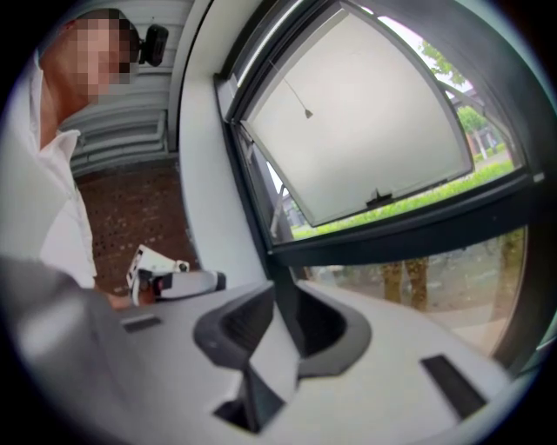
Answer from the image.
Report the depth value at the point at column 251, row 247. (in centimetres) 60.6
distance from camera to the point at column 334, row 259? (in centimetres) 35.0
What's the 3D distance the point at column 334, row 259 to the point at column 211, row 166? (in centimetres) 66.8
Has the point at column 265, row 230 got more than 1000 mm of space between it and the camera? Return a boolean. False
